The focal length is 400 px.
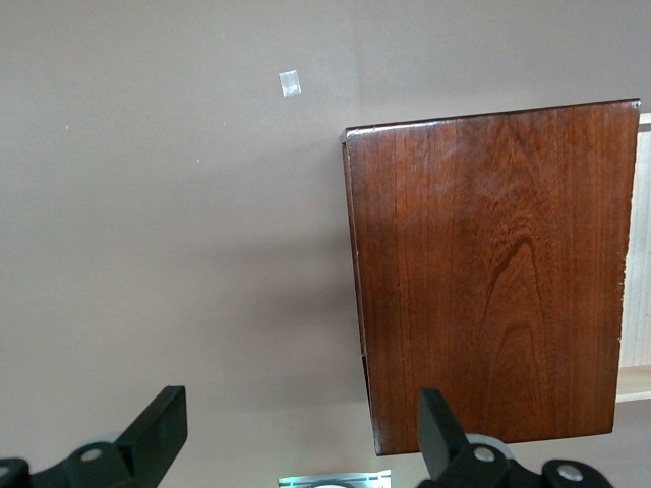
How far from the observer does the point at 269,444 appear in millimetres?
661

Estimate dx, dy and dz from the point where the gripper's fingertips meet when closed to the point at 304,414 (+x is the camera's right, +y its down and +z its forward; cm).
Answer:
(-2.9, 21.1, 48.2)

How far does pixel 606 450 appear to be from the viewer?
665 mm

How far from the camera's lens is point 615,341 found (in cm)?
39.2

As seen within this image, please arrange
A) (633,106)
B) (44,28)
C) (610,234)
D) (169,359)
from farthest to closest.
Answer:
(169,359) → (44,28) → (610,234) → (633,106)

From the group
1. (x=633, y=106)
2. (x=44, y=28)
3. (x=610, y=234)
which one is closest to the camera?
(x=633, y=106)

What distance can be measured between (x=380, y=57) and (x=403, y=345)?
37.2 cm

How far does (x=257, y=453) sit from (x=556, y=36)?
772 mm

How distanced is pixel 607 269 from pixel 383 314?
218mm

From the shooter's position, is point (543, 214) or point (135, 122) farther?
point (135, 122)

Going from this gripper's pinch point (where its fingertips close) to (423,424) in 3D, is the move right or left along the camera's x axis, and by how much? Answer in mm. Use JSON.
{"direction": "right", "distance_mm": 44}

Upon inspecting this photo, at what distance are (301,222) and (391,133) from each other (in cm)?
25.6

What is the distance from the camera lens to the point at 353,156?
34.5cm

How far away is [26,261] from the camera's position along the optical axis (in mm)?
582

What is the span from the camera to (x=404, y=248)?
366 millimetres

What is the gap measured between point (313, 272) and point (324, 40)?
319 millimetres

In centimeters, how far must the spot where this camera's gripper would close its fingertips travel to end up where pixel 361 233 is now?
21.7

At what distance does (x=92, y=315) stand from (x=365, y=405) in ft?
1.488

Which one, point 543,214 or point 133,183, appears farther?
point 133,183

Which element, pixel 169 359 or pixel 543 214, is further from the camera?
pixel 169 359

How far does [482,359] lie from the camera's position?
395 millimetres

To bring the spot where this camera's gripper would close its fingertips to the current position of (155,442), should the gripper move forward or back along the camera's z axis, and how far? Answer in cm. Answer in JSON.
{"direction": "back", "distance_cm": 4.0}

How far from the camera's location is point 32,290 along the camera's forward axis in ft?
1.945

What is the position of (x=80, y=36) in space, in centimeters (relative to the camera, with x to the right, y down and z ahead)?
(-32.4, -27.7, 51.0)

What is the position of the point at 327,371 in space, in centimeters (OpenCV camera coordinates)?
(-0.3, 19.7, 62.8)

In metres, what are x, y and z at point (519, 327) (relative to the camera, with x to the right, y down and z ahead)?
(0.188, 0.079, 0.387)

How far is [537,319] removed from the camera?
386 millimetres
